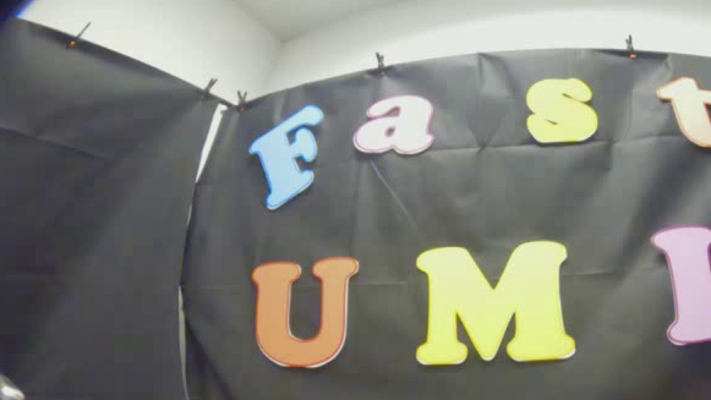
**Question:** Depth comparison between the surface at column 574, row 208 and the surface at column 430, row 72: which is farther?
**Answer:** The surface at column 430, row 72, by depth.

**Question:** Which would the camera see as farther away: the surface at column 384, row 109 or the surface at column 650, row 107?
**Answer:** Farther: the surface at column 384, row 109

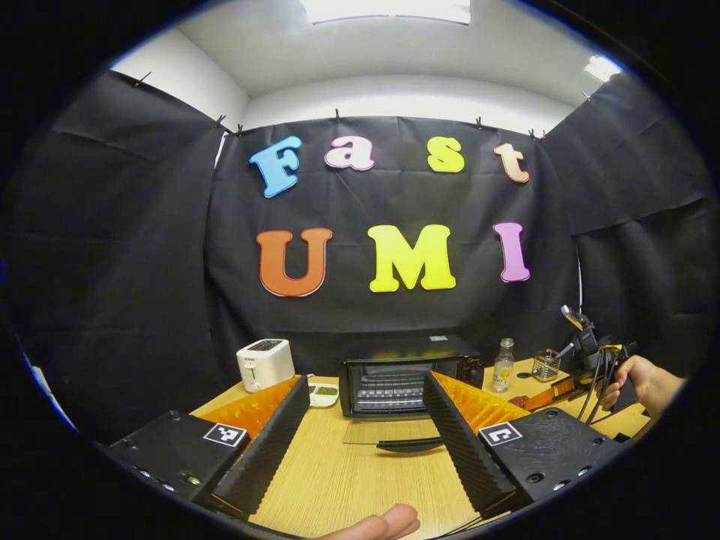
**Question:** Depth comparison between the surface at column 170, row 202 and the surface at column 352, row 156: which is farther?
**Answer:** The surface at column 352, row 156, by depth.

**Question:** Which would the camera see as farther away: the surface at column 264, row 412 or the surface at column 281, row 356?
**Answer:** Farther: the surface at column 281, row 356

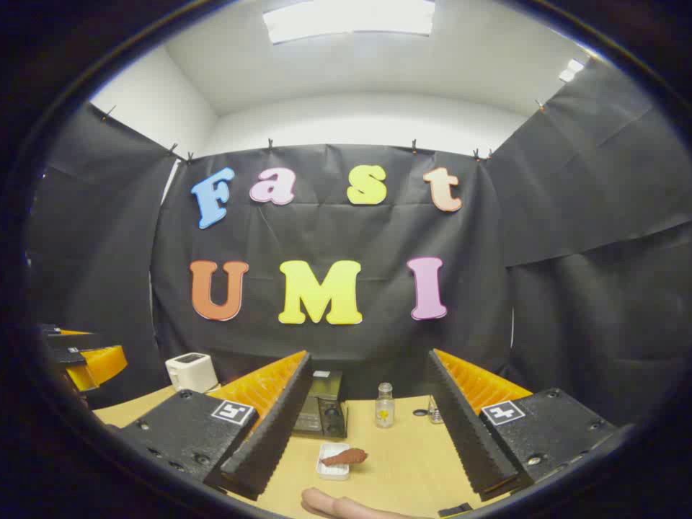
**Question:** Depth comparison between the surface at column 287, row 338 and the surface at column 249, row 165: which is farther?
**Answer:** The surface at column 249, row 165, by depth.

**Question:** Which would the camera see as farther away: the surface at column 494, row 280 or the surface at column 368, row 151?
**Answer:** Farther: the surface at column 368, row 151

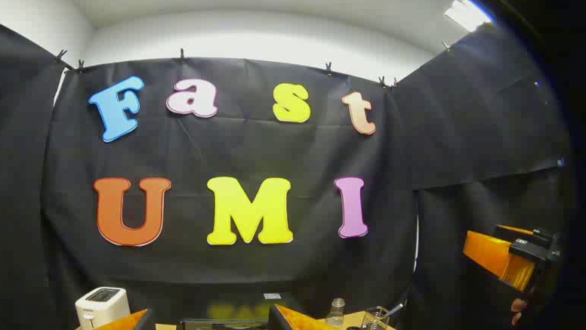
**Question:** Depth comparison between the surface at column 97, row 234 and the surface at column 186, row 143: which is farther?
**Answer:** The surface at column 186, row 143, by depth.

**Question:** Which would the camera see as farther away: the surface at column 132, row 54 or the surface at column 41, row 72?
**Answer:** Farther: the surface at column 132, row 54

